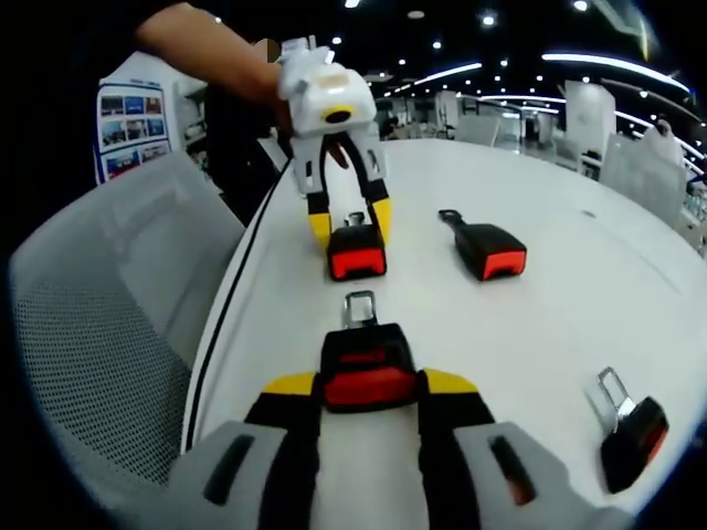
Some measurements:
Q1. distance from camera to point (346, 390), in cm? Just the number.
A1. 10.0

Q2. How far back from the lens is point (440, 262), in cm? Just the number.
A2. 21.4

Q3. Depth reading at point (534, 152), in cm? Just the number.
A3. 383.5

Q4. What is the range offset of point (394, 178) behind point (393, 351), in cm? Just the number.
A4. 38.5

Q5. Not the pixel distance, the real one: how far is point (440, 262) from point (346, 390), in cm? Just the number.
A5. 15.4

